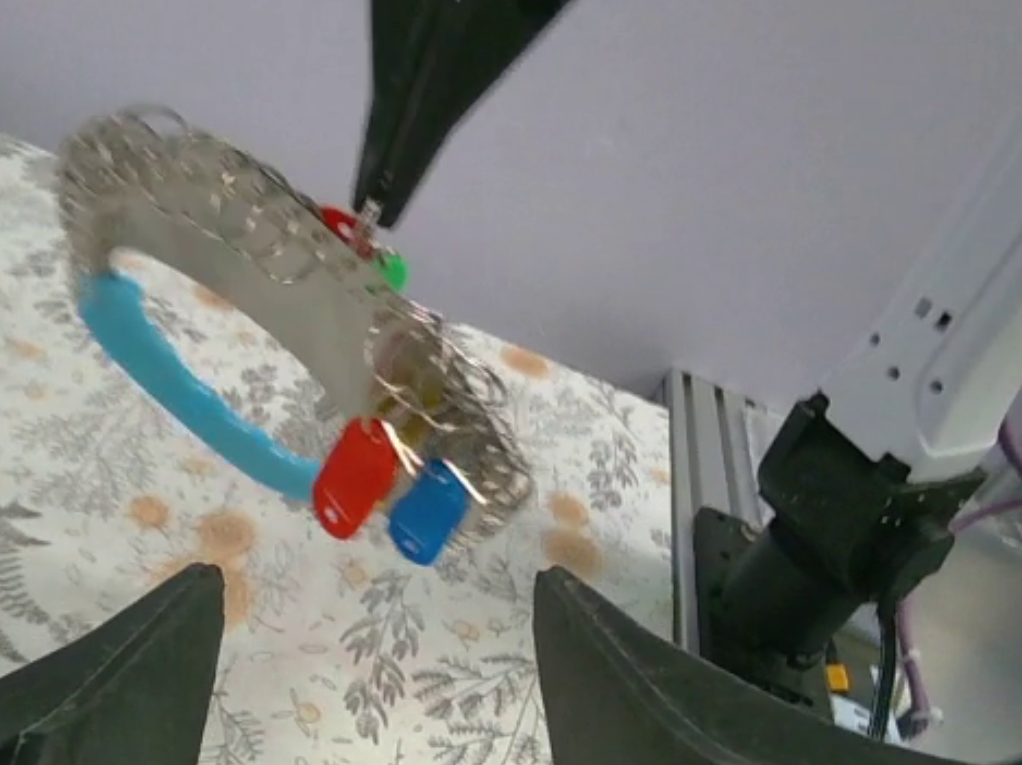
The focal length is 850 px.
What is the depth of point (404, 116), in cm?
18.2
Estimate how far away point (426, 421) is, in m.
0.233
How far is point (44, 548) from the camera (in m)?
0.382
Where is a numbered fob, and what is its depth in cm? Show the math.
Pixel: (426, 517)
Opposite edges: (405, 495), (453, 532)
Size in the image = sqrt((453 - 405)^2 + (532 - 495)^2) = 61 px
Physical size: about 1.9 cm
Distance = focal length * physical size / size in the image = 850 * 1.9 / 61 = 26.5 cm
